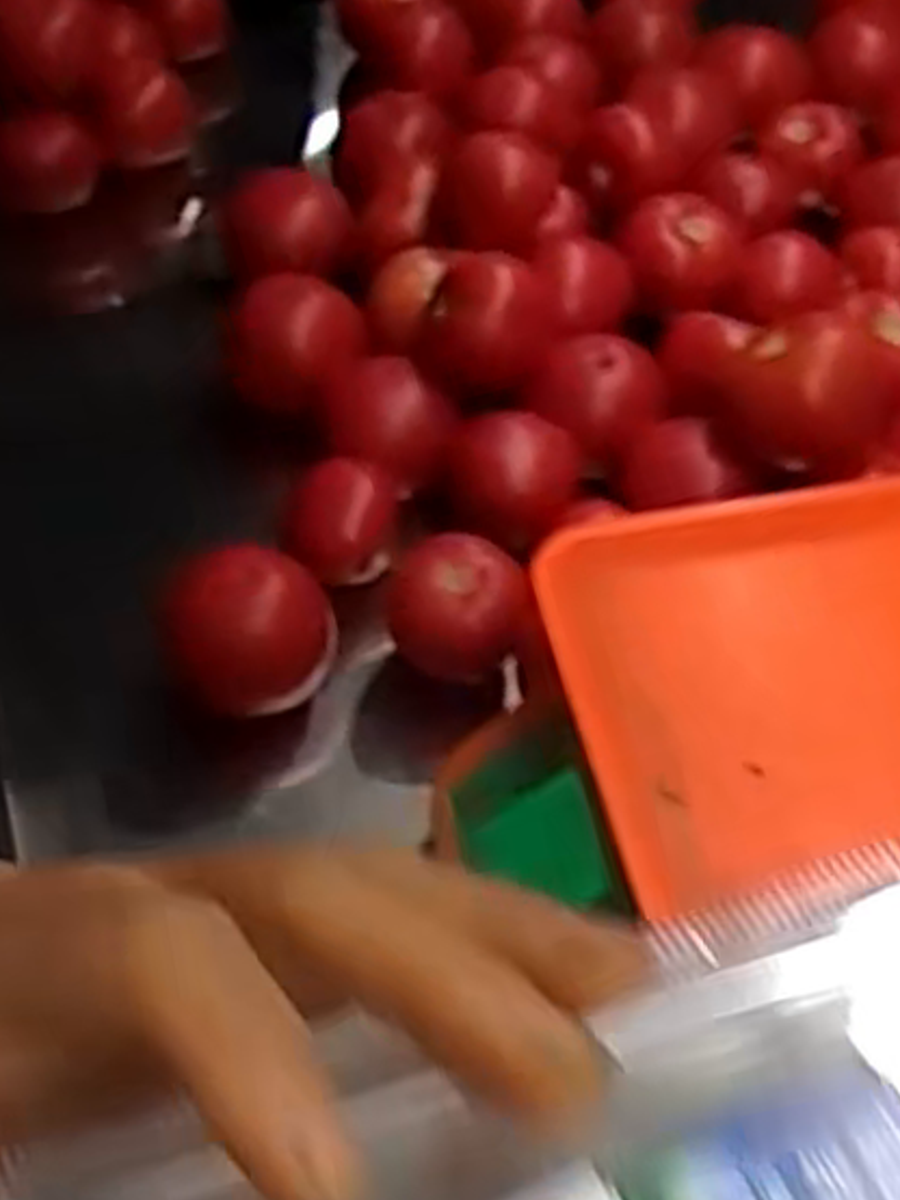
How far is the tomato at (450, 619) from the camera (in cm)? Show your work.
Opposite edges: (456, 532), (456, 686)
True span ≈ 6.7 cm
Span in pixels = 686 − 532 = 154 px
Focal length ≈ 1480 px
Depth = focal length × true span / span in pixels = 1480 × 6.7 / 154 = 64.4 cm
